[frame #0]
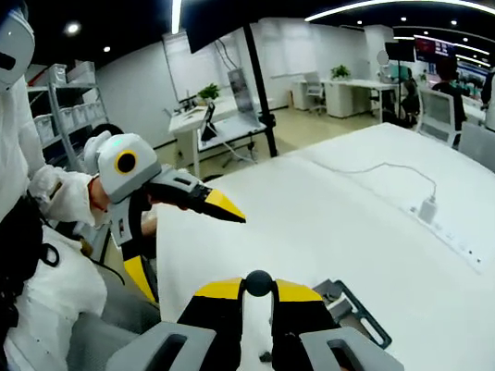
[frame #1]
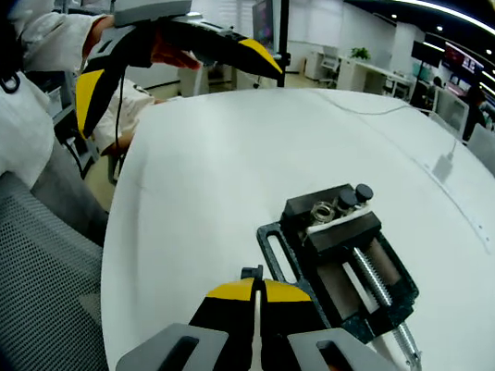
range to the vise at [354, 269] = 14.3 cm.
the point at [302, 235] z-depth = 16.8 cm.
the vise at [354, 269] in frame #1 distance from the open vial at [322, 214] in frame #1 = 6.0 cm.
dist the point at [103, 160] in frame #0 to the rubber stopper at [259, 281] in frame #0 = 18.9 cm.
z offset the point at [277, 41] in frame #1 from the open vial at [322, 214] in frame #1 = 41.6 cm.
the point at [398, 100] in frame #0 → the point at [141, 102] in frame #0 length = 549.1 cm.
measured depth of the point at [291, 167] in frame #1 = 28.5 cm.
